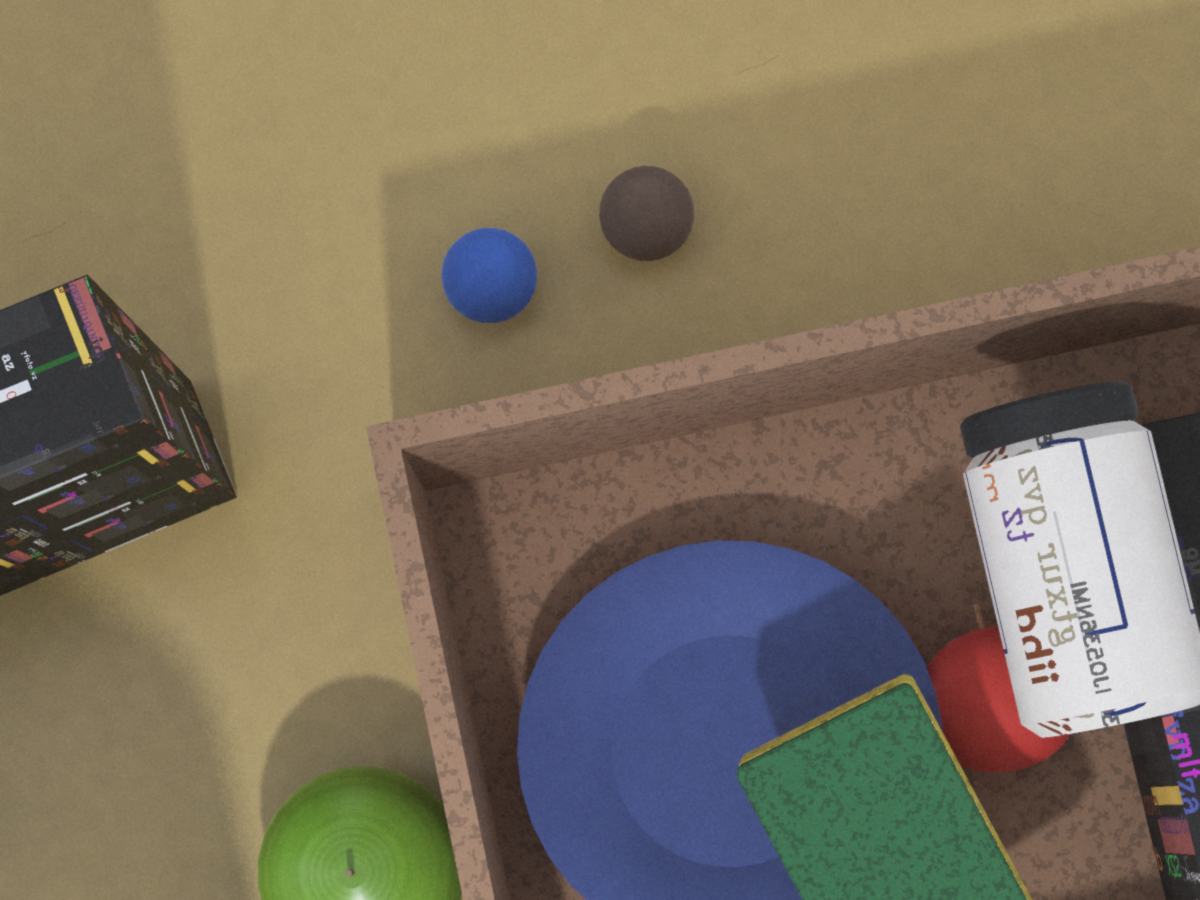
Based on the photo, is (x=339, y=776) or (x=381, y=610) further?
(x=381, y=610)

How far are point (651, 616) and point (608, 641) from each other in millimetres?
20

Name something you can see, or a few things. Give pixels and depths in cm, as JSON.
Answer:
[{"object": "jar", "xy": [1081, 560], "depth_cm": 85.1}, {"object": "ball", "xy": [489, 275], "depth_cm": 96.7}]

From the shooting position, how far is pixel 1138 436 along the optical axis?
0.866 metres

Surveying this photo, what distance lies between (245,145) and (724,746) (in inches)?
12.93

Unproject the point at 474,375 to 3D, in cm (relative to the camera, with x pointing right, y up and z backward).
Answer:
(-5.3, 3.1, -100.1)

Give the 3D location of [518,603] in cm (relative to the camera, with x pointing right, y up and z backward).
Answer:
(-3.4, -6.4, -98.3)

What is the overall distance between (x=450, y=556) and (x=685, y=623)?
0.341 feet

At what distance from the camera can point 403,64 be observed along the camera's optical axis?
3.352 ft

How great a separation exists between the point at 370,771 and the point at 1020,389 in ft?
1.030

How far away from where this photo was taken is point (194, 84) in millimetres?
1021

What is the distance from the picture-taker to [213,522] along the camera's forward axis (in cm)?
99.2

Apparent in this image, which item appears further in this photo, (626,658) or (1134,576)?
(626,658)

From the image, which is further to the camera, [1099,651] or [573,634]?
[573,634]

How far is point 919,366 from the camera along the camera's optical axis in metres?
0.949

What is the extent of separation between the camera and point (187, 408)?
94.1 centimetres

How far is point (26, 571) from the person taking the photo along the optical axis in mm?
960

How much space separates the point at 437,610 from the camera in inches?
34.87
